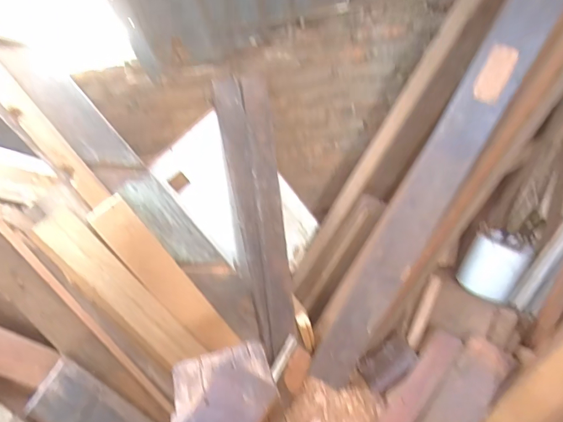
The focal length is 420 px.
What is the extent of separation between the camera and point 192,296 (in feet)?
3.970

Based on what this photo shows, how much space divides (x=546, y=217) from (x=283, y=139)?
0.923 meters

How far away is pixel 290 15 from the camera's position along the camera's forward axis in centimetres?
122.1

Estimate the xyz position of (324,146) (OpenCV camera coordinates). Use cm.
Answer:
(16.0, -24.1, 158.2)

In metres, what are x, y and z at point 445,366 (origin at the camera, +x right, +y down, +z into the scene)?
(0.487, 0.464, 1.278)

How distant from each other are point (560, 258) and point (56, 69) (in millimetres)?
1526

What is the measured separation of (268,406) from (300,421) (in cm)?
63.7

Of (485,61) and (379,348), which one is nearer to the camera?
(485,61)

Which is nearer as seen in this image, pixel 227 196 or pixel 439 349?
pixel 439 349

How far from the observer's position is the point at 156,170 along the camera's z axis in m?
1.332

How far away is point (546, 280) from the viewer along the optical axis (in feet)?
4.450

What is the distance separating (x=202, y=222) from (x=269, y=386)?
31.02 inches

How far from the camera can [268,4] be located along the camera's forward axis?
3.825 ft

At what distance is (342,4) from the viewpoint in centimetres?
125.9

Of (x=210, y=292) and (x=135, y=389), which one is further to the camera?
(x=210, y=292)

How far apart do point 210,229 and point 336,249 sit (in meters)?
0.448

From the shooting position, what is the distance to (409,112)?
1.326 metres

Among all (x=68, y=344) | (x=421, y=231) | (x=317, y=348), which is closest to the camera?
(x=68, y=344)

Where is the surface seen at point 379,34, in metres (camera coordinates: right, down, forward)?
(0.315, -0.569, 1.370)

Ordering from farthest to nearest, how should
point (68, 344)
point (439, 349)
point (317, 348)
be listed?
point (317, 348) > point (439, 349) > point (68, 344)

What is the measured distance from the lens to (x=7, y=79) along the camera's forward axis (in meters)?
1.002

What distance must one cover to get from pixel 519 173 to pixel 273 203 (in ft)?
2.682

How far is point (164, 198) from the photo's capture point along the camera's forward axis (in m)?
1.259
